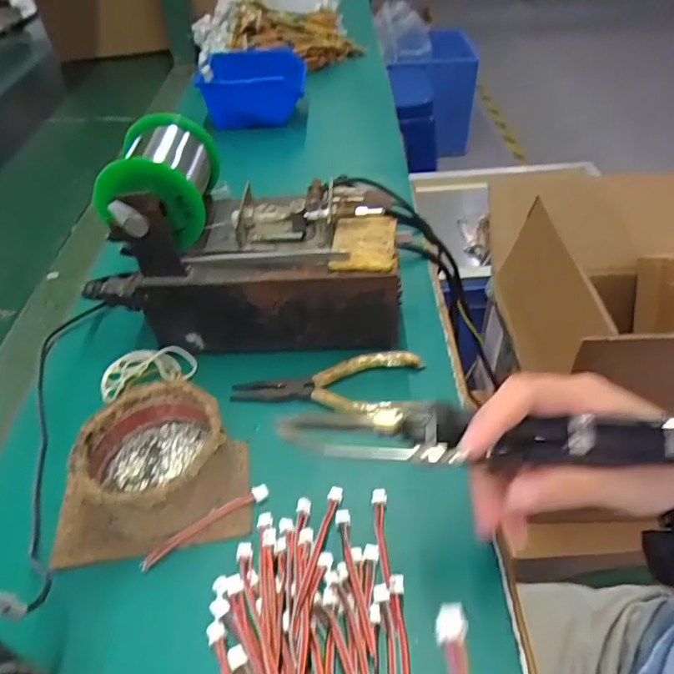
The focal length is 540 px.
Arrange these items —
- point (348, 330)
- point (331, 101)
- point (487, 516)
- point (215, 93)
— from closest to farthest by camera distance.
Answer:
point (487, 516) < point (348, 330) < point (215, 93) < point (331, 101)

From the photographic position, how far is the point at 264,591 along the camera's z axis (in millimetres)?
273

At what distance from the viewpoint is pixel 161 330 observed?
1.282 feet

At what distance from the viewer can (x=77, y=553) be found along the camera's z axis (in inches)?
11.91

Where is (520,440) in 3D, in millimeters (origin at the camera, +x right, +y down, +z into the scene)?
(80, 45, 237)

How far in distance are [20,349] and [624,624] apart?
50.6 centimetres

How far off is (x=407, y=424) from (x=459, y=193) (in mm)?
1166

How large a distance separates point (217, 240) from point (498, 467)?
0.844 feet

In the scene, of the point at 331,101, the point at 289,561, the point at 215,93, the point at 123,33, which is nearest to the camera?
the point at 289,561

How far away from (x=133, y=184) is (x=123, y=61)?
771 mm

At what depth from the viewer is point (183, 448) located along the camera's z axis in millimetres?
339

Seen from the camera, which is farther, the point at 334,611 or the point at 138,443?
the point at 138,443

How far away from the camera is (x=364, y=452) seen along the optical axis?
248 millimetres

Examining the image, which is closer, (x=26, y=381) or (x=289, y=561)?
(x=289, y=561)

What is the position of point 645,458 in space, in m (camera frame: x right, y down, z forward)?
(0.130, 0.051, 0.230)

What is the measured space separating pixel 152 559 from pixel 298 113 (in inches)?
25.13

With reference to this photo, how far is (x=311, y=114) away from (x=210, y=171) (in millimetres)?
441

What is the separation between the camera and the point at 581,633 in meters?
0.42

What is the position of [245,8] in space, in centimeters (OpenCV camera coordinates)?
(-13.9, -50.0, 82.9)

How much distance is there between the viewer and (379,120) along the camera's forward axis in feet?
3.00

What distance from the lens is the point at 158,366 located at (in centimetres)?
40.1

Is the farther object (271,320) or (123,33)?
(123,33)

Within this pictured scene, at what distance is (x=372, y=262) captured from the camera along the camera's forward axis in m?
0.36
